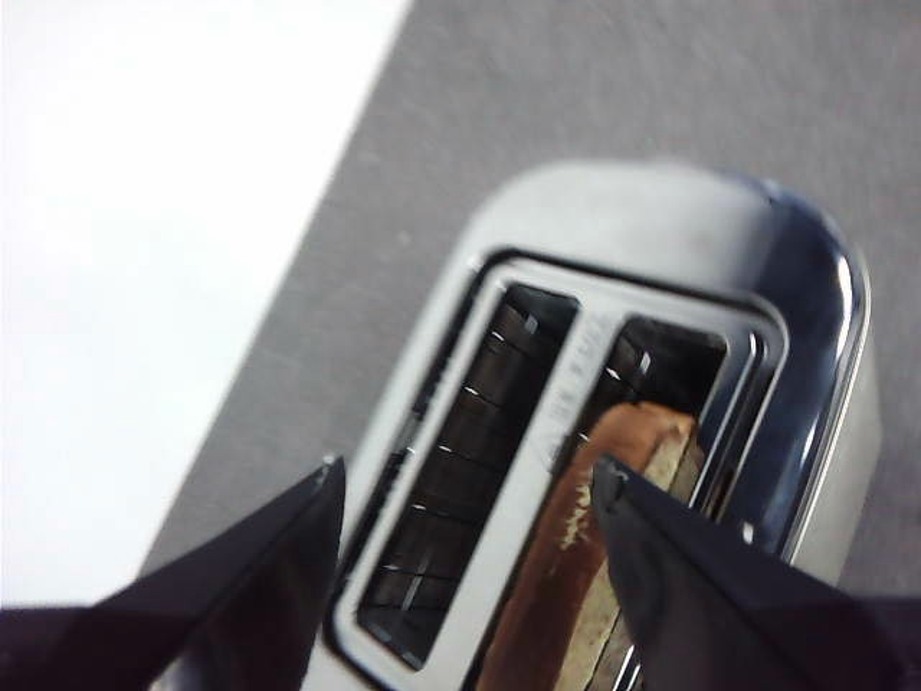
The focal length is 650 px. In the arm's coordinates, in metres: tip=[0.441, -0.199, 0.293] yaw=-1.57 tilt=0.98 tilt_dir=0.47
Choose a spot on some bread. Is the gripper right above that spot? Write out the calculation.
Bread: pixel (577, 575)
Spot straight below the gripper: (581, 540)
Offset right in the picture ≈ -0.003 m
Offset up in the picture ≈ -0.007 m
Picture right, in the arm's axes = (cos(yaw), sin(yaw)) = (cos(-1.57), sin(-1.57)) = (0.001, -1.000)
Picture up, in the arm's axes = (-sin(yaw), cos(yaw)) = (1.000, 0.001)
Move = offset right × picture right + offset up × picture up = -0.003 × (0.001, -1.000) + (-0.007) × (1.000, 0.001) = (-0.007, 0.003) m
New position = tip + move = (0.441, -0.199) + (-0.007, 0.003) = (0.434, -0.196) m
Length of the move = √((-0.007)² + 0.003²) = 0.008 m
Lined up (within 0.02 m)? 0.008 < 0.02, so yes
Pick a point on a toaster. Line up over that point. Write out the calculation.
Toaster: pixel (805, 304)
Spot straight below the gripper: (581, 540)
Offset right in the picture ≈ 0.056 m
Offset up in the picture ≈ 0.072 m
Picture right, in the arm's axes = (cos(yaw), sin(yaw)) = (cos(-1.57), sin(-1.57)) = (0.001, -1.000)
Picture up, in the arm's axes = (-sin(yaw), cos(yaw)) = (1.000, 0.001)
Move = offset right × picture right + offset up × picture up = 0.056 × (0.001, -1.000) + 0.072 × (1.000, 0.001) = (0.072, -0.056) m
New position = tip + move = (0.441, -0.199) + (0.072, -0.056) = (0.513, -0.255) m
Length of the move = √(0.072² + (-0.056)²) = 0.091 m
Lined up before the move (within 0.02 m)? 0.091 ≥ 0.02, so no
